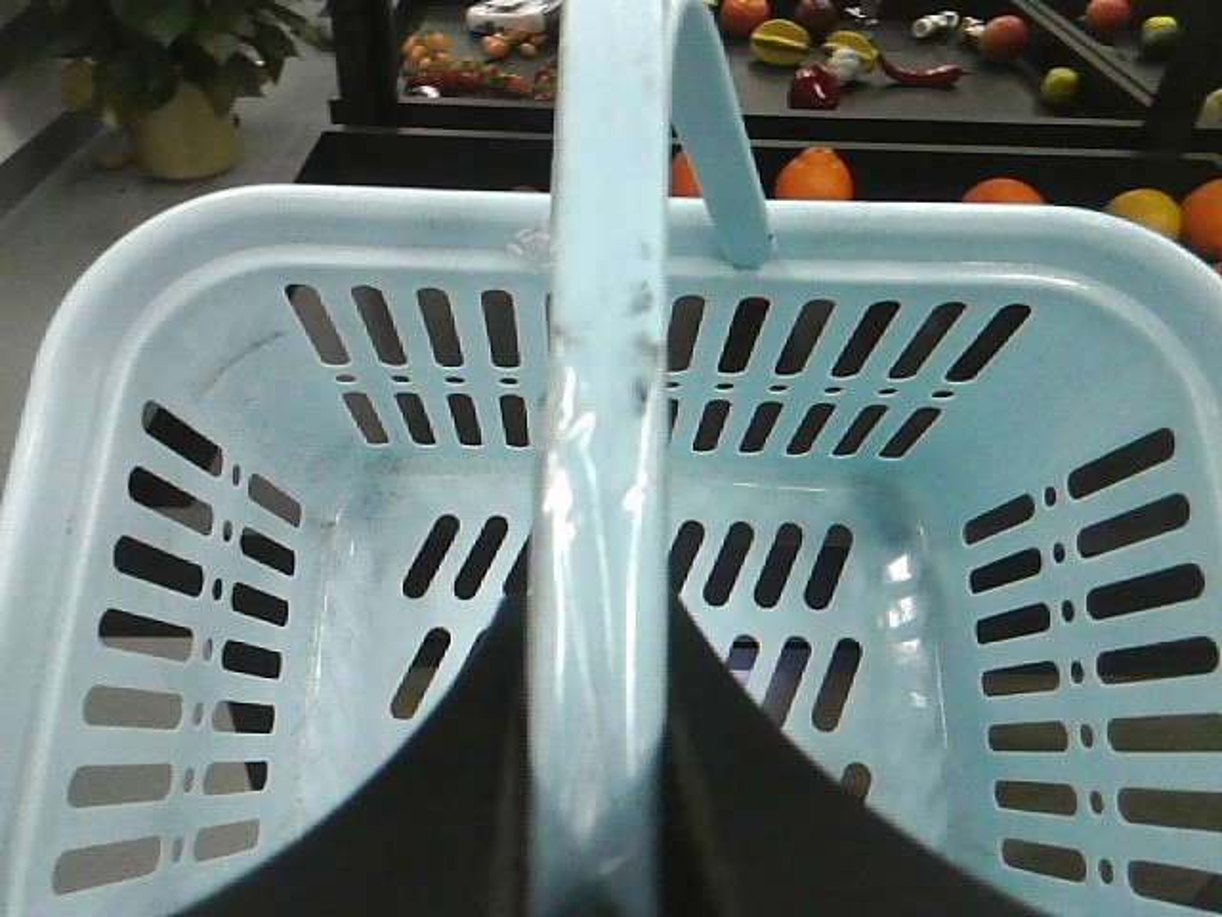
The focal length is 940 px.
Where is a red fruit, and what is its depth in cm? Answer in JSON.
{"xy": [1003, 39], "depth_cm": 166.1}
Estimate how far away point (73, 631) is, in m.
0.200
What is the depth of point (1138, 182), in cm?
122.5
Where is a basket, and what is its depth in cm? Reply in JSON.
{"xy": [930, 507], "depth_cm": 32.7}
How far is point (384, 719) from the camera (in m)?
0.311
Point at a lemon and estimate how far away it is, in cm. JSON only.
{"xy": [1152, 209], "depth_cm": 107.2}
